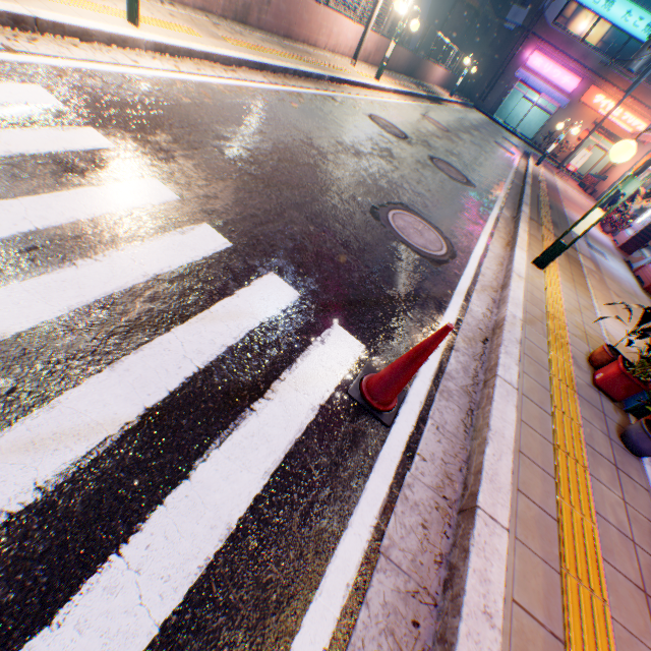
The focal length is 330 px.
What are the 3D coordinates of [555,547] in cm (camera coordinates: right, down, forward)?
(145, 140, 204)

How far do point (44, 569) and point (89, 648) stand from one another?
0.33m

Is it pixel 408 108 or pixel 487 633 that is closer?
pixel 487 633

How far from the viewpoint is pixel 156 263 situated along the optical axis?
2.40 m

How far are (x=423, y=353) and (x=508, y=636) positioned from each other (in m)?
1.45

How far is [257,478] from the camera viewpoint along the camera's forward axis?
1758 millimetres

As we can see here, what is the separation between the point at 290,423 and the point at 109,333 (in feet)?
3.95

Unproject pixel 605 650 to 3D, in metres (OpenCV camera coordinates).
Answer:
(1.51, 1.75, 1.75)

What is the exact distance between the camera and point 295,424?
205 centimetres

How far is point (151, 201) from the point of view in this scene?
281cm

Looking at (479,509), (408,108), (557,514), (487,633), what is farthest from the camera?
(408,108)

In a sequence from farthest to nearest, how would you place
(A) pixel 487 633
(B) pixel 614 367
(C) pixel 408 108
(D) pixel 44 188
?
(C) pixel 408 108, (B) pixel 614 367, (D) pixel 44 188, (A) pixel 487 633

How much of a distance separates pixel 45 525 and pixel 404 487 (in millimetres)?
1823

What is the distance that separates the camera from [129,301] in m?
2.11

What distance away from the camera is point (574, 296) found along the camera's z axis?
18.3ft

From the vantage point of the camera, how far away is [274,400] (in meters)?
2.10

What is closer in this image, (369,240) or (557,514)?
(557,514)

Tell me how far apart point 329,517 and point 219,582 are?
611mm

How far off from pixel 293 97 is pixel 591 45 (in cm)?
3382

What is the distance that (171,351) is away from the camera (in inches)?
79.2

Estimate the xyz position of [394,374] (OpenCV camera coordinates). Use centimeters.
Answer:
(47, 34, 223)

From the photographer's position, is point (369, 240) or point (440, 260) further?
point (440, 260)

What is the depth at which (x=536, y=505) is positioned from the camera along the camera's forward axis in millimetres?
2203
